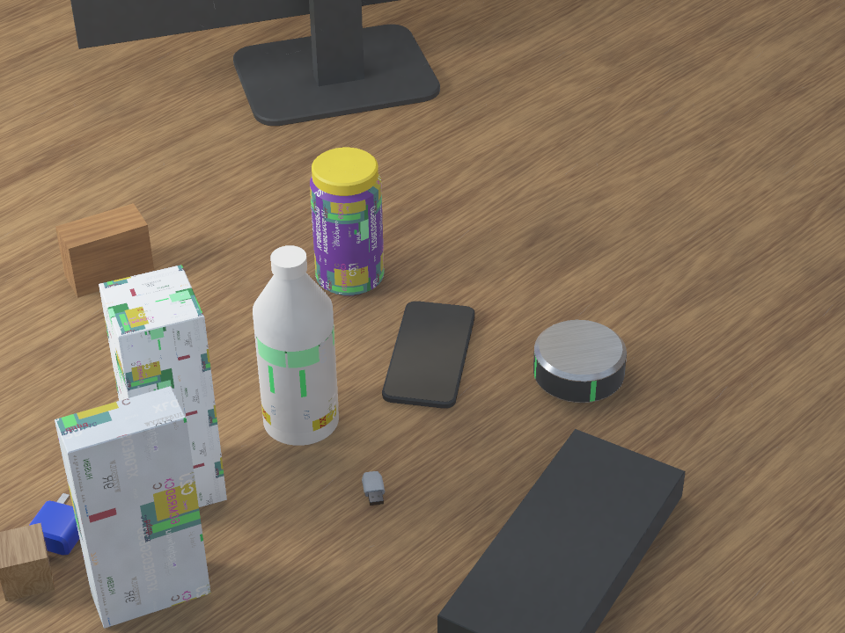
The charger at column 58, row 525 is how far from the camera in meters? Use a full sentence. The scene depth at the charger at column 58, row 525 is 1.4 m.
Along the viewing direction, how far away is the box at column 167, row 356 in meters? Use a full sentence. The distance from the camera to the box at column 167, row 356 is 1.3 m.
What is the true 3D distance from the box at column 167, row 356 to the can at column 579, row 360 in meters? Use a full sentence. Taking depth into account, the box at column 167, row 356 and the can at column 579, row 360 are 0.4 m apart.
Please report the distance between the lens and the can at column 579, row 360. Measure in meters. Use a full sentence. Measured from the camera, the can at column 579, row 360 is 1.5 m away.
